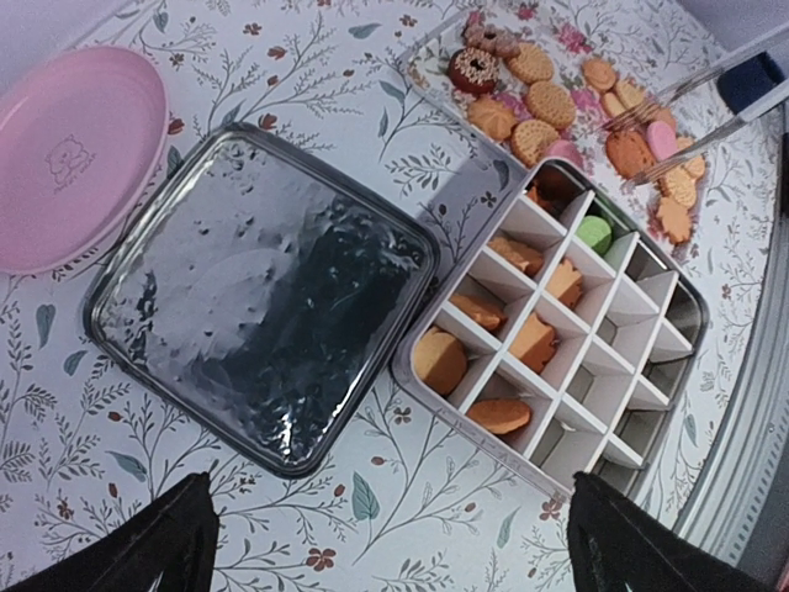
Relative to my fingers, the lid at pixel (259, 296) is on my left.
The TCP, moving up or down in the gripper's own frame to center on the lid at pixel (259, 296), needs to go 2.7 centimeters down.
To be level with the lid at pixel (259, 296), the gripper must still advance 16.8 centimeters.
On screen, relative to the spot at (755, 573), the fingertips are higher.
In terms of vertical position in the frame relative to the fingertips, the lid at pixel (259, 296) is further up.
